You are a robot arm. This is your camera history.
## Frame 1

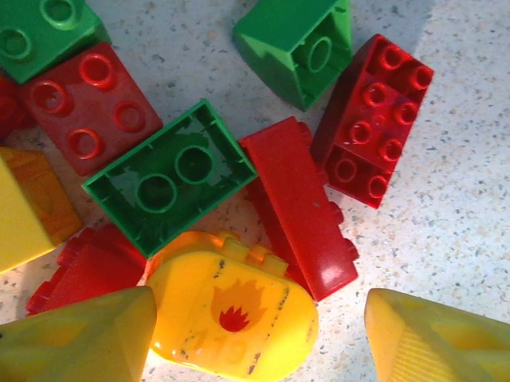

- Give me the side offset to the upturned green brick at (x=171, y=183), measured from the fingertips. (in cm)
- left 2.9 centimetres
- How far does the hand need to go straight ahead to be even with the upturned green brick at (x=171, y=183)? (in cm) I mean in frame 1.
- about 2.4 centimetres
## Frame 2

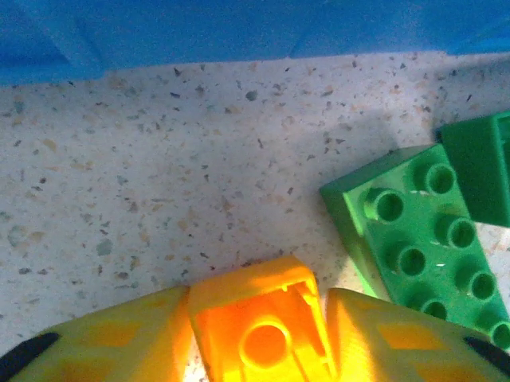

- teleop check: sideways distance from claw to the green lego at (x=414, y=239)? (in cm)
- right 4.2 centimetres
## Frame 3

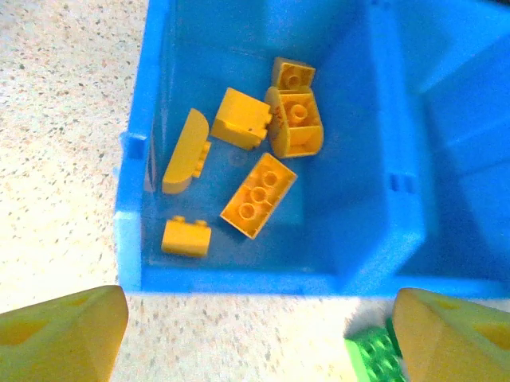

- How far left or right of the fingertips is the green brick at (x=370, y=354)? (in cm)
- right 8.8 centimetres
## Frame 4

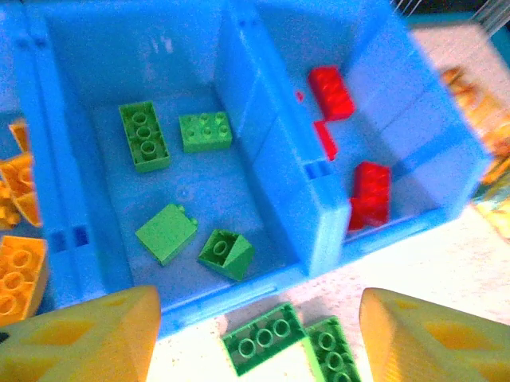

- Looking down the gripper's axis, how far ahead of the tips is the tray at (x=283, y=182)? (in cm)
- about 15.0 centimetres
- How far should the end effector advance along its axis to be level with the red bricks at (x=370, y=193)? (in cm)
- about 21.8 centimetres
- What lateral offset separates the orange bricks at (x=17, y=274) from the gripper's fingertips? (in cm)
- left 17.7 centimetres
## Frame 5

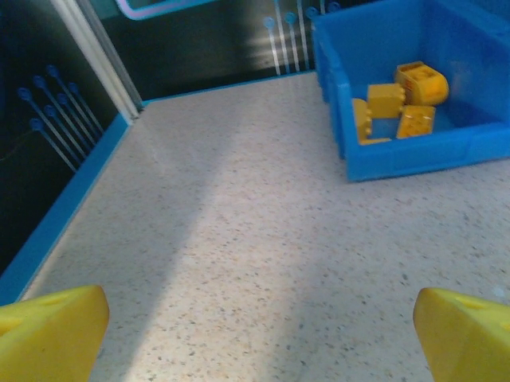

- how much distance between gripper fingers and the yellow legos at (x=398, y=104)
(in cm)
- about 36.8 centimetres
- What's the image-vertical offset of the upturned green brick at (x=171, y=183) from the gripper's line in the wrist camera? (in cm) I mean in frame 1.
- up 2.8 centimetres
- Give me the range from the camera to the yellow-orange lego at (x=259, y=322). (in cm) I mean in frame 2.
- about 7.3 centimetres
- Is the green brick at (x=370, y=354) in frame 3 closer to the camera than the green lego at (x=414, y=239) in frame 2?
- no
